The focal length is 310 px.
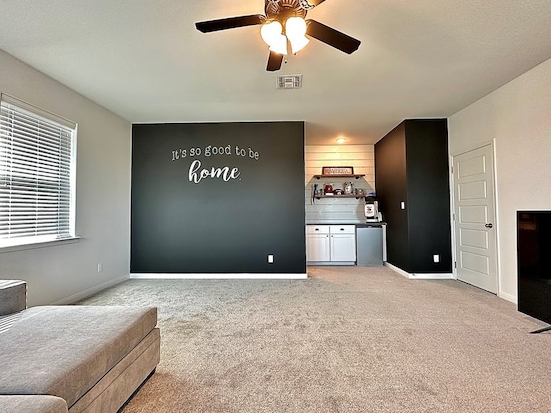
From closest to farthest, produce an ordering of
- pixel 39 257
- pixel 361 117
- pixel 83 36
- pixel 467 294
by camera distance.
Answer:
1. pixel 83 36
2. pixel 39 257
3. pixel 467 294
4. pixel 361 117

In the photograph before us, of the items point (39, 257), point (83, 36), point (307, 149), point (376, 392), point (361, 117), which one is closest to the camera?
point (376, 392)

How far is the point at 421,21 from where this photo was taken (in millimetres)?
2454

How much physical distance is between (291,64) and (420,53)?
4.17 ft

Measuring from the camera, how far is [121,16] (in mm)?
2408

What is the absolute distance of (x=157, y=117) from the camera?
16.6 feet

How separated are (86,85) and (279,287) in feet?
12.0

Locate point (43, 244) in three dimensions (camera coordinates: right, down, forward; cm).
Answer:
(-255, 42, 340)

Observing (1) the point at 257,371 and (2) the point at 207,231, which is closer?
(1) the point at 257,371

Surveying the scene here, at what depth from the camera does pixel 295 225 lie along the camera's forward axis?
5195 millimetres

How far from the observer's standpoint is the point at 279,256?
520 centimetres

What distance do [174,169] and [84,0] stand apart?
3.26 meters

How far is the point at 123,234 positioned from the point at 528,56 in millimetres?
5807

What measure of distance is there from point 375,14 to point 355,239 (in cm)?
485

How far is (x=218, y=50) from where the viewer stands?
292 cm

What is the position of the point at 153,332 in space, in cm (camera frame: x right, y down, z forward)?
(-82, 84, 207)

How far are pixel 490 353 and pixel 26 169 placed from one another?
4673 millimetres

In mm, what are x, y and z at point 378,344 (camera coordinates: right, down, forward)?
(858, 1147, 2551)

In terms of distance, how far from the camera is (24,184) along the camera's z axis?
3265 millimetres

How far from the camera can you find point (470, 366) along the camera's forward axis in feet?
7.11

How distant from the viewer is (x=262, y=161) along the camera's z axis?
527 cm

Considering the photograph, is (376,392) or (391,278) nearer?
(376,392)

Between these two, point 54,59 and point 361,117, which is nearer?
point 54,59
